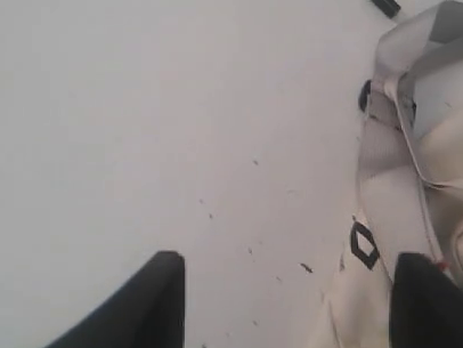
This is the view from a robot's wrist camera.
Lateral shift needed to align the end effector with the small black buckle near <364, 248>? Tell me briefly.
=> Close to 0.044 m right.
Are the gripper fingertips closer than 0.27 m to the grey strap near <441, 31>? Answer yes or no.
=> no
What's the remaining forward stroke to the small black buckle near <364, 248>? Tell me briefly.
=> The small black buckle near <364, 248>: 0.179 m.
